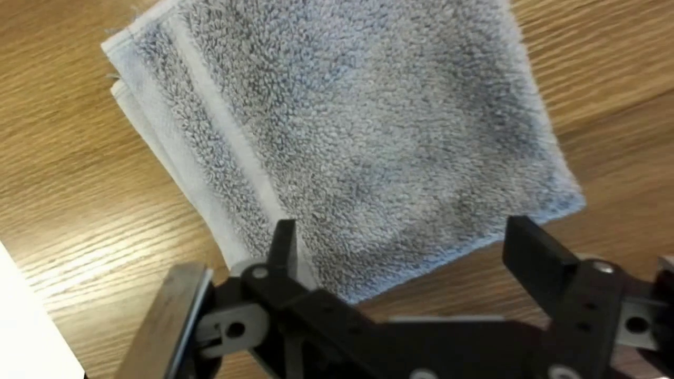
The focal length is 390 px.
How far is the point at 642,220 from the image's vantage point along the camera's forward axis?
187 mm

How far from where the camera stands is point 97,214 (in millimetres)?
225

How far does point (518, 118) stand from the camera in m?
0.18

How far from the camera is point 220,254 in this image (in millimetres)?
218

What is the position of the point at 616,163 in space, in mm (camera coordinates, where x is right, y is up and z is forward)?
(130, 13, 182)

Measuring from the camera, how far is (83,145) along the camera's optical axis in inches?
8.64

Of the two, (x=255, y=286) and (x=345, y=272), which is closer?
(x=255, y=286)

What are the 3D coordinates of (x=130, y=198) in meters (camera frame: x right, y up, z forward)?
(-0.118, -0.004, 0.219)

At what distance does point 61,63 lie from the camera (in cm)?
20.9

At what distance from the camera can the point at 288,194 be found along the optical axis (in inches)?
7.84

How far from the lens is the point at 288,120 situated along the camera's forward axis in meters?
0.19

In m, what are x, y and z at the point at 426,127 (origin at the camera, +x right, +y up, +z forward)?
(0.041, 0.030, 0.183)

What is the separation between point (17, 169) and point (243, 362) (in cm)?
17.7

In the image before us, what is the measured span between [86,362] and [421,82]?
282 millimetres

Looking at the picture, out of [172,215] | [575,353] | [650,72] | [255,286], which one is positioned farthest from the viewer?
[172,215]

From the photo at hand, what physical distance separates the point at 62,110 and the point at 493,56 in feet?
0.75

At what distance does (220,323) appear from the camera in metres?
0.11

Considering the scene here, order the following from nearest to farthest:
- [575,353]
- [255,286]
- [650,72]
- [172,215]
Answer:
[575,353] → [255,286] → [650,72] → [172,215]

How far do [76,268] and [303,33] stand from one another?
0.648 ft

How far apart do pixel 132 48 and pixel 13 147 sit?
0.10 metres

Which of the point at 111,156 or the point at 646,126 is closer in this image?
the point at 646,126

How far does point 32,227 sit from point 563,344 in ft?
0.91
